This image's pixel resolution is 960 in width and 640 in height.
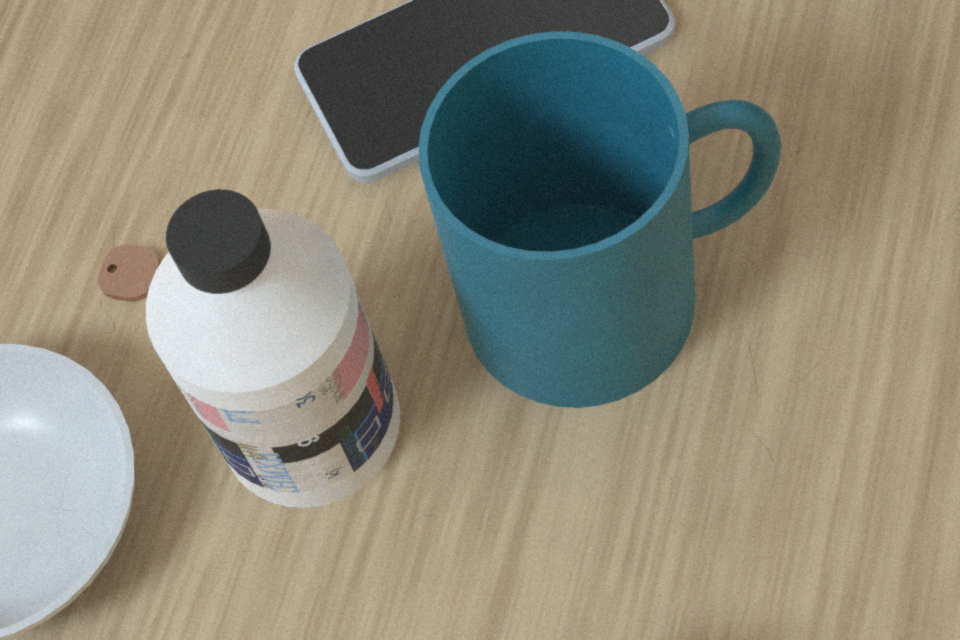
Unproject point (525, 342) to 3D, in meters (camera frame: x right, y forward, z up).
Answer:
(0.016, 0.624, -0.008)

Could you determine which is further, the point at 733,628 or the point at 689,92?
the point at 689,92

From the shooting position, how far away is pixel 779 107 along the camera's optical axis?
0.714 metres

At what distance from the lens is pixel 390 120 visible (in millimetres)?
725

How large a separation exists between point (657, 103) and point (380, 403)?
14.4 cm

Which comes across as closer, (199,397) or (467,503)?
(199,397)

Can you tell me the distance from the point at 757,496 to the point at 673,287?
0.083 metres

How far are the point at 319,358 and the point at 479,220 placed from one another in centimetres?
12.3

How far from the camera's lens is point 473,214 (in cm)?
66.7

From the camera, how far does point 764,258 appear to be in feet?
2.244

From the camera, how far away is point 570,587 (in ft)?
2.077

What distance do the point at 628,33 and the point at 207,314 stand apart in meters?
0.250

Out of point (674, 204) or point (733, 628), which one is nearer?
point (674, 204)

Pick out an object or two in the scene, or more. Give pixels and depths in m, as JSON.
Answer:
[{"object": "bottle", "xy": [272, 349], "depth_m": 0.567}, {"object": "key", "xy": [128, 272], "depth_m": 0.713}]

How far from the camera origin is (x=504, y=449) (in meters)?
0.661

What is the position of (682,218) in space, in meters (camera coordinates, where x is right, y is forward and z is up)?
(0.067, 0.597, 0.034)

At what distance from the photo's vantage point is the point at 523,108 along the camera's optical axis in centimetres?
63.9

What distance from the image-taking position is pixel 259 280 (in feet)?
1.835
